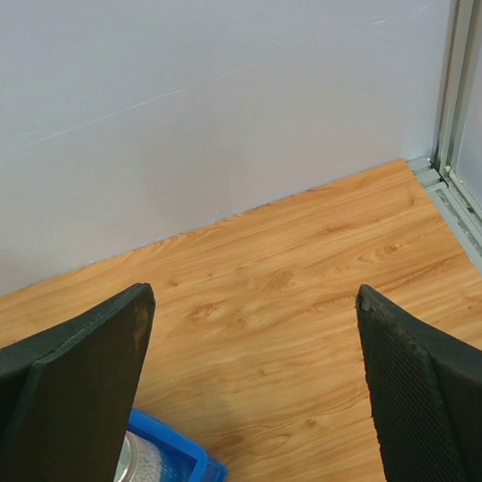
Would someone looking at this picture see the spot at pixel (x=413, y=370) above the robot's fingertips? No.
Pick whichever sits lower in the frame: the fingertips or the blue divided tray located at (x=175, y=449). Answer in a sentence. In the frame, the blue divided tray located at (x=175, y=449) appears lower than the fingertips.
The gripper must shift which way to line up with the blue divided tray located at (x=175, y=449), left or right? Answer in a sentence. For the blue divided tray, it's left.
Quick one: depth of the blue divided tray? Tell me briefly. 42.3 cm from the camera.
